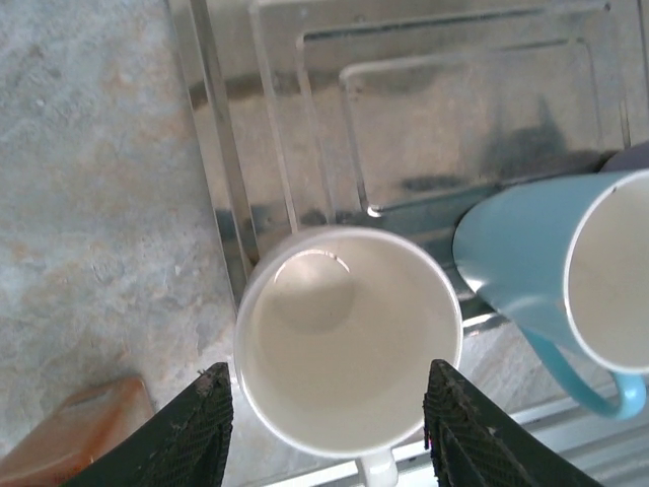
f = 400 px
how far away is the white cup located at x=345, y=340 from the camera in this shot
8.3 inches
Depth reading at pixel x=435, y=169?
9.8 inches
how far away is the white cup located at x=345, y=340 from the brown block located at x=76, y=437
4.9 inches
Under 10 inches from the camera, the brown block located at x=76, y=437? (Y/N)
Y
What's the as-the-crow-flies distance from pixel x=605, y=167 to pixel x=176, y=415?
11.9 inches
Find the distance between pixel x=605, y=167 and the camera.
10.4 inches
